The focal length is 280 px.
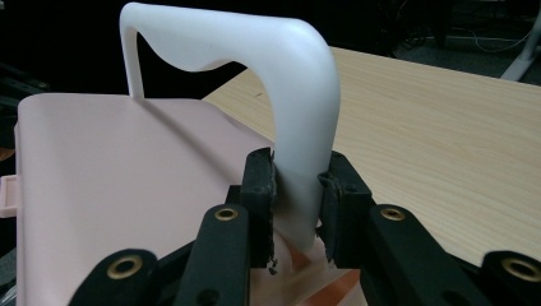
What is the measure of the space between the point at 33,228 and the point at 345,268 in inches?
4.06

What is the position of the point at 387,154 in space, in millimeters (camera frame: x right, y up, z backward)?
(160, -3, -379)

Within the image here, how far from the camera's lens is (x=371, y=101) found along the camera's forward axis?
46.4 centimetres

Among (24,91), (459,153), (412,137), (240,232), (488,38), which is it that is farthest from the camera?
(488,38)

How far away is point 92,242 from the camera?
9.3cm

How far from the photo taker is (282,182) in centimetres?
9.1

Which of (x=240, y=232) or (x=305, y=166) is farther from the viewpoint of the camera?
(x=305, y=166)

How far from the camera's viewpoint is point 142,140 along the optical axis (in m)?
0.19

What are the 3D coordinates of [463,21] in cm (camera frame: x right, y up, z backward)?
(123.7, 84.1, -175.5)

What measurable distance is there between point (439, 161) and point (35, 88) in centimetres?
44.9

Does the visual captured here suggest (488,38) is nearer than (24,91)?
No

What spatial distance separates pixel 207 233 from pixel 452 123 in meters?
0.43

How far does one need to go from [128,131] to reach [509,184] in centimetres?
39.3

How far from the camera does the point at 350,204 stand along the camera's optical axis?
0.244 feet

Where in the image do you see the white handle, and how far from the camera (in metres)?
(294, 109), 0.078 metres

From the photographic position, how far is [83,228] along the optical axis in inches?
3.86

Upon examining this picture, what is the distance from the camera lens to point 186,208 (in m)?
0.13

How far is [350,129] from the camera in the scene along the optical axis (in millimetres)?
429
